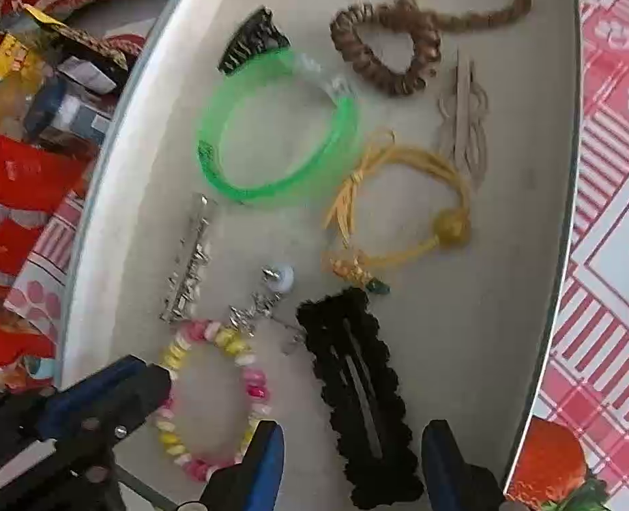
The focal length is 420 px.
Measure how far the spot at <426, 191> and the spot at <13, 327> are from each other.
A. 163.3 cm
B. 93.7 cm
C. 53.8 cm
C.
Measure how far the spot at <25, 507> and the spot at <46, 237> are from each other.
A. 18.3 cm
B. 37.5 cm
A.
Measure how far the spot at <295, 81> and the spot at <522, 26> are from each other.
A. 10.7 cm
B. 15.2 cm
A.
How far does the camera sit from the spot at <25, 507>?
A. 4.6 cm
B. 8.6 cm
B.
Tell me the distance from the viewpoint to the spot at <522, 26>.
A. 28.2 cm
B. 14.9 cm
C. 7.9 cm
B.
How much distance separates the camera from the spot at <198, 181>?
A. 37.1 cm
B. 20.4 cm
B.
